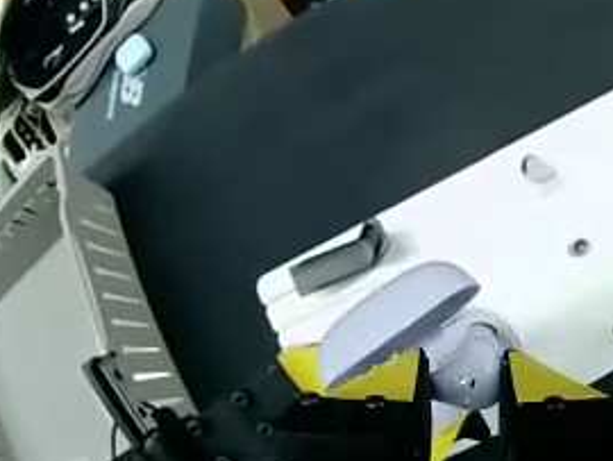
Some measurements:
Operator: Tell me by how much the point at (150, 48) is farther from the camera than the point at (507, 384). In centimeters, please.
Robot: 49.5 centimeters
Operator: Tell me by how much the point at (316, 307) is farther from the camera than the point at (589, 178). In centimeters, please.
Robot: 5.7 centimeters
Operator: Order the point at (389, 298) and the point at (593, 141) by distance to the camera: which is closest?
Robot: the point at (389, 298)
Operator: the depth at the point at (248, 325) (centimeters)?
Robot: 34.2 centimeters
